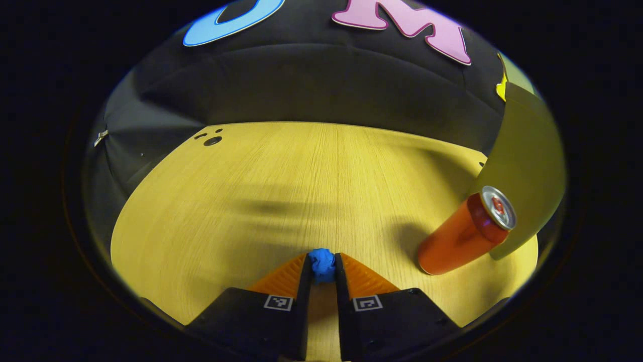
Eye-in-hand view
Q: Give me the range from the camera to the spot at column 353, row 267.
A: 0.111 m
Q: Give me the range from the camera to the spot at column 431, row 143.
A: 0.425 m
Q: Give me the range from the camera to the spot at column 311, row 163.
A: 0.290 m
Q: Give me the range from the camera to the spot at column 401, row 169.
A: 0.298 m
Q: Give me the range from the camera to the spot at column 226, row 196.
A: 0.216 m
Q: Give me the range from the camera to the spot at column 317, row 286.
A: 0.130 m
